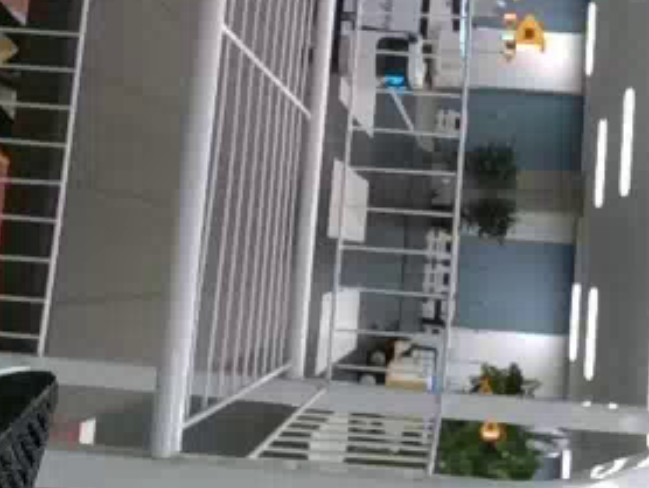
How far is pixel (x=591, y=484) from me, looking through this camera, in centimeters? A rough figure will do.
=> 36 centimeters
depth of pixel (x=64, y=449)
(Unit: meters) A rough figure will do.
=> 0.37 meters
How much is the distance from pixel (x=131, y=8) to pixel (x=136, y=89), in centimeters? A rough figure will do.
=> 7 centimeters
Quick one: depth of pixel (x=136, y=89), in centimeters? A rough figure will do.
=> 76 centimeters
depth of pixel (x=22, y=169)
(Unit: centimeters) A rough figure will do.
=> 66 centimeters
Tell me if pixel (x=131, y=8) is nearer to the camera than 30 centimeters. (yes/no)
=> no
